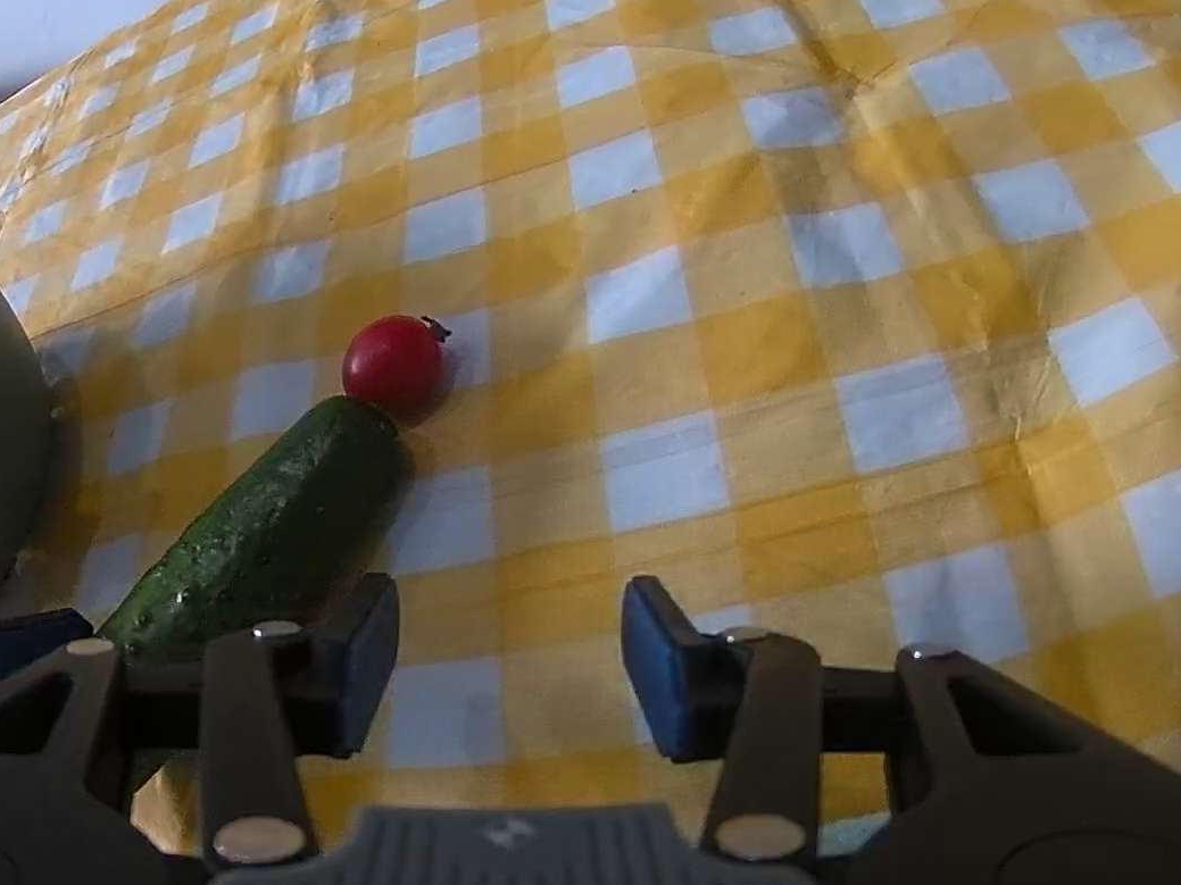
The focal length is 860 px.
- If the robot must leave behind whichever item appears nearer the bottom of the photo, which of the cucumber or the red tomato at 396,358 does it take?
- the red tomato
- The cucumber would end up on which side, left or right, if the picture were turned through 180°?
- right
